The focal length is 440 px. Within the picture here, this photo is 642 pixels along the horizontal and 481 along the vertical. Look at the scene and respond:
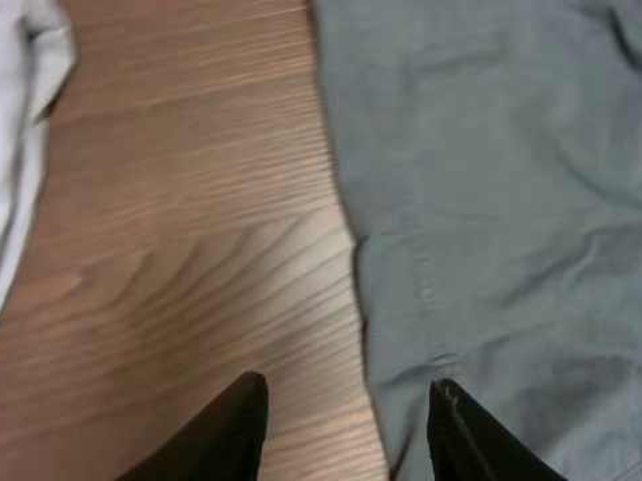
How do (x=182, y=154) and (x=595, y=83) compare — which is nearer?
(x=182, y=154)

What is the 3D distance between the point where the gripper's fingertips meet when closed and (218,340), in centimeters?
18.3

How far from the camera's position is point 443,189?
28.5cm

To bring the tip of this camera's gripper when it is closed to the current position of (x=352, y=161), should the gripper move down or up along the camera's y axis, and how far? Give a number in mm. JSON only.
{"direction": "up", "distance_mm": 85}

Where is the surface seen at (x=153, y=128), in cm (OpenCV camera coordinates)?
(-10.2, -6.8, 27.3)

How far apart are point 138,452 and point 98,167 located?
0.168 meters

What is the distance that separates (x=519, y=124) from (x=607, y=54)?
0.095 metres

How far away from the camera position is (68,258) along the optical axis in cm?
26.1

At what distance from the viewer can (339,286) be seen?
0.272 metres

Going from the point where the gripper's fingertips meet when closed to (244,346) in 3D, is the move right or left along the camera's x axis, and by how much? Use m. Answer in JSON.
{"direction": "left", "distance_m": 0.051}

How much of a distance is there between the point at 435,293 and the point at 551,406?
0.109 meters

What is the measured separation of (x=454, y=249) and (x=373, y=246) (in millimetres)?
54

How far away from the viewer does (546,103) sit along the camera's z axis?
297mm

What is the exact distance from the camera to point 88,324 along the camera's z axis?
258 millimetres

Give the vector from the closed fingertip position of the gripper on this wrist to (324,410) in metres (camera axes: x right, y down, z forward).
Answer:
(-0.003, 0.070, 0.169)

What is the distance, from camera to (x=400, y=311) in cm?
27.4

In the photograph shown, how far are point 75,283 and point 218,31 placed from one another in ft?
0.584

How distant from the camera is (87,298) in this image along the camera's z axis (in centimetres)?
26.0

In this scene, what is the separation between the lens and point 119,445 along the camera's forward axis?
9.96 inches

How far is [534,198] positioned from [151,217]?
249 millimetres

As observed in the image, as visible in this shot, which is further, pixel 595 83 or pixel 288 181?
pixel 595 83

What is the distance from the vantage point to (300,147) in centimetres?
27.9

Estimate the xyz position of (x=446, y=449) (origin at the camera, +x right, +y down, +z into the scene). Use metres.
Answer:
(0.023, 0.039, 0.079)

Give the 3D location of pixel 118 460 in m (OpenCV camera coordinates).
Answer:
(-0.114, 0.125, 0.252)
